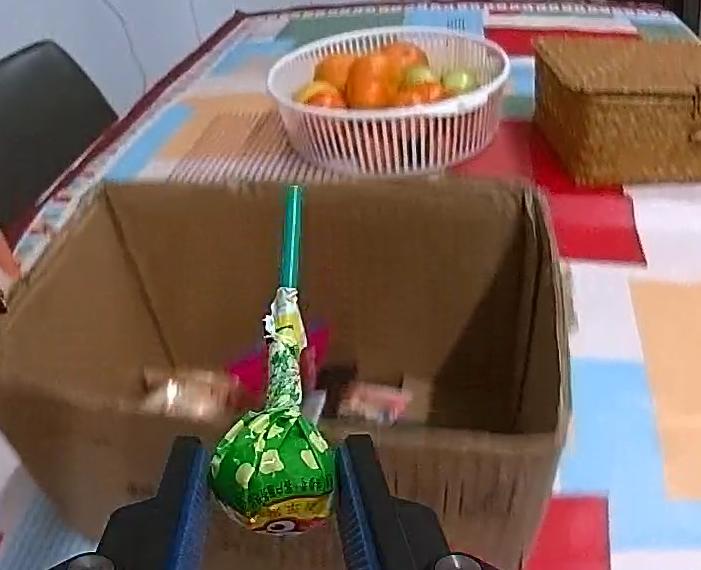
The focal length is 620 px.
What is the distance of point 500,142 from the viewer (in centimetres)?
62.4

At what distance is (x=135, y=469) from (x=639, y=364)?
319mm

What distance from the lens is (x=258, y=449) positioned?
0.11 metres

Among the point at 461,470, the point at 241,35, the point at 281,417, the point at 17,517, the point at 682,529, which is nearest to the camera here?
the point at 281,417

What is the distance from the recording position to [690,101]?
485mm

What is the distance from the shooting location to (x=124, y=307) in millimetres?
348

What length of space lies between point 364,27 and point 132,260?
31.26 inches

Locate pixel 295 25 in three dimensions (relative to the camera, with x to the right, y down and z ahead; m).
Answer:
(-0.091, -0.476, 1.060)

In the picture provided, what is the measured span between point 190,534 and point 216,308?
284mm

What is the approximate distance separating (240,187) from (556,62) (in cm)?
38.6

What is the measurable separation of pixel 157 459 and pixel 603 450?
255 mm

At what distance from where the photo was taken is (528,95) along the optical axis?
2.314 ft

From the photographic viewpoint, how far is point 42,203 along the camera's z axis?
632mm

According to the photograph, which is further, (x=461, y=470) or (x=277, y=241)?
(x=277, y=241)

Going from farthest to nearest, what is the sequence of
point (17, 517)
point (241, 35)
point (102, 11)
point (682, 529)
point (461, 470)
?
point (102, 11), point (241, 35), point (17, 517), point (682, 529), point (461, 470)

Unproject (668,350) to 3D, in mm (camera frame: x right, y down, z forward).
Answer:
(221, 44, 384)

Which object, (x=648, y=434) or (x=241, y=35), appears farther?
(x=241, y=35)

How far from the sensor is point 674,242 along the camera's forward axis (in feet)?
1.54

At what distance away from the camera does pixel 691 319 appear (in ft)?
1.32

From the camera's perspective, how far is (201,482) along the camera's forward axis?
101 millimetres

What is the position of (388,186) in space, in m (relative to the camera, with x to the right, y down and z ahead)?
(0.019, -0.047, 0.294)

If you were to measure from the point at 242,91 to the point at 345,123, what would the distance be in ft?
1.08

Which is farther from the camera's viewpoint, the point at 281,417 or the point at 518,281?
the point at 518,281
